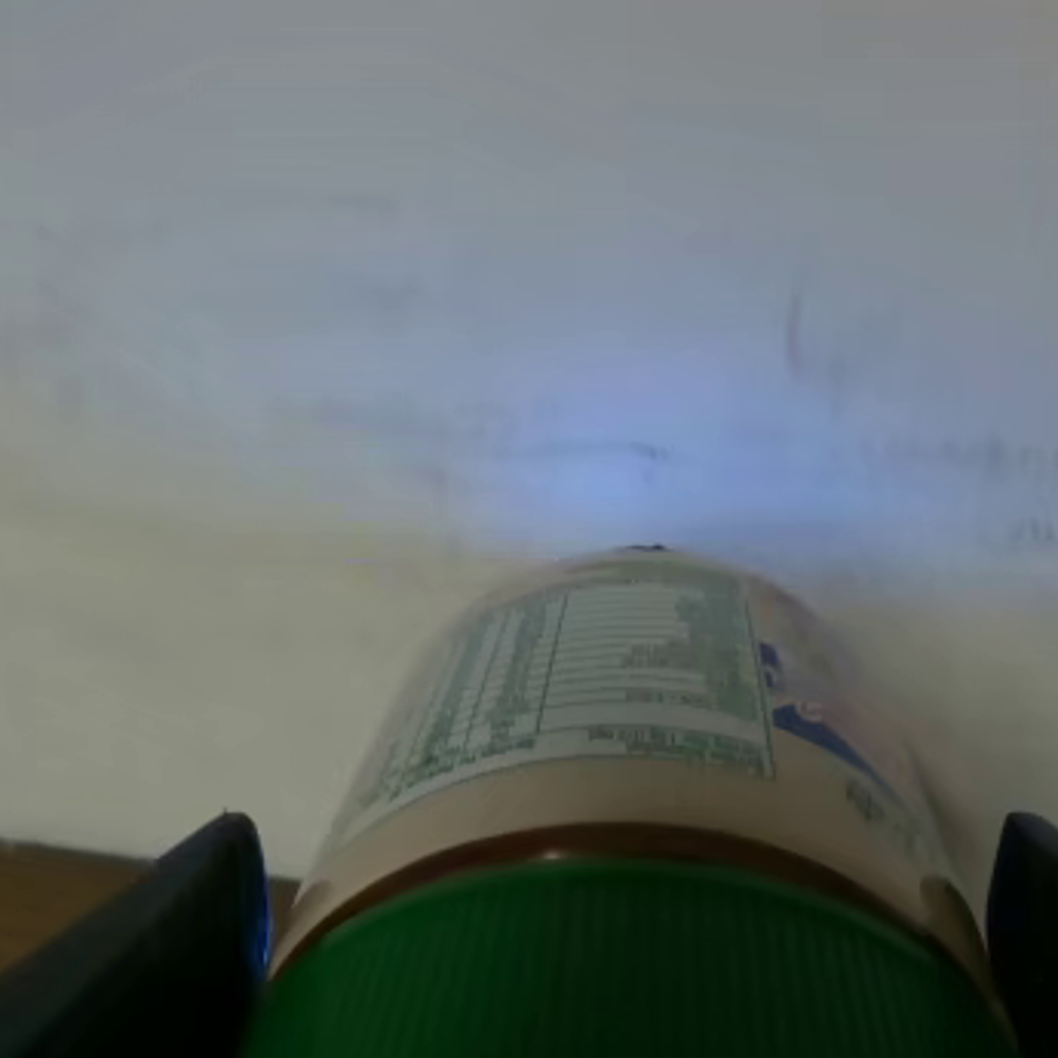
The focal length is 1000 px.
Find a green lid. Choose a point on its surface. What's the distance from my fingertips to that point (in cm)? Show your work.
Where the fingertips would meet: at (614, 912), depth ≈ 9.5 cm
Green lid: at (587, 979), depth ≈ 6.2 cm
Forward = object depth − fingertip depth = 6.2 − 9.5 = -3.3 cm
Right of the fingertips ≈ -0.2 cm
Down from the fingertips ≈ -0.8 cm
Total distance = √(forward² + right² + down²) = √((-3.3)² + (-0.2)² + (-0.8)²) = 3.4 cm
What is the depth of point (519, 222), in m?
0.152
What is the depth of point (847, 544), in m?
0.174
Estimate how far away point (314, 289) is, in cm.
16.4
